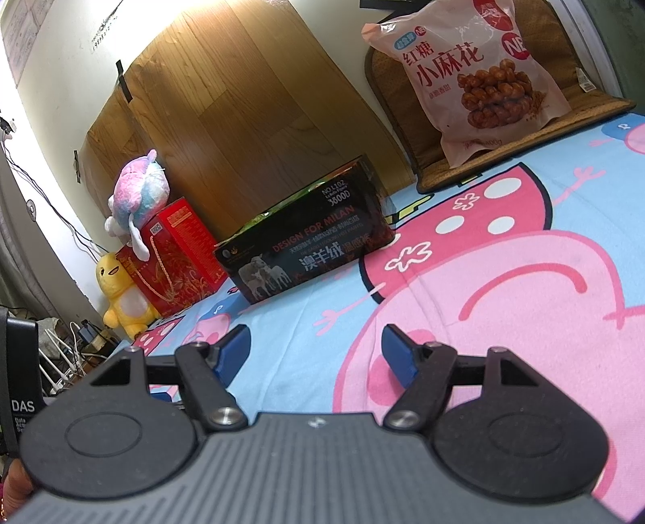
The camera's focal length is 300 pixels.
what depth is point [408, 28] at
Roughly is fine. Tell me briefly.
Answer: From the viewpoint of this photo, point [408, 28] is 29 cm away.
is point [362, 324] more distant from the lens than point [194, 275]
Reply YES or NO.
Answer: NO
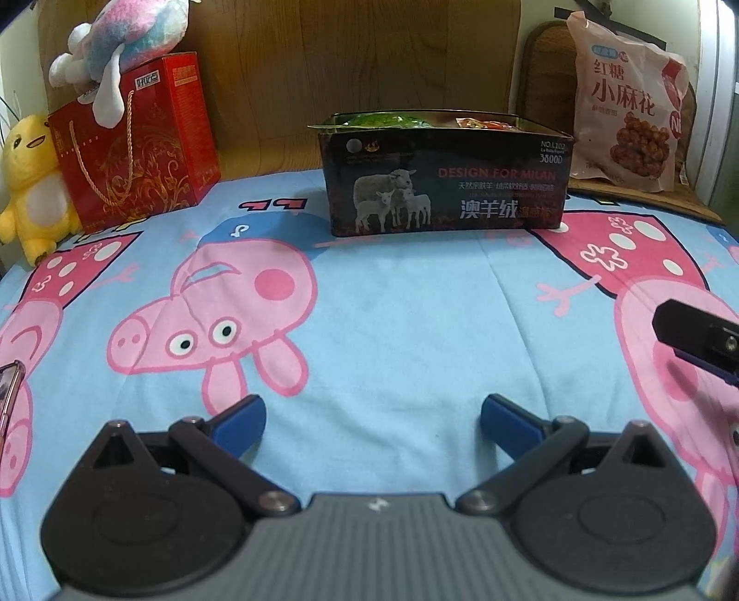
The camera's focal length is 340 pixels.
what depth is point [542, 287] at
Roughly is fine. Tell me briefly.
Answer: From the viewpoint of this photo, point [542, 287] is 21 cm away.
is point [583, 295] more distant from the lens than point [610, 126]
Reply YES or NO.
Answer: NO
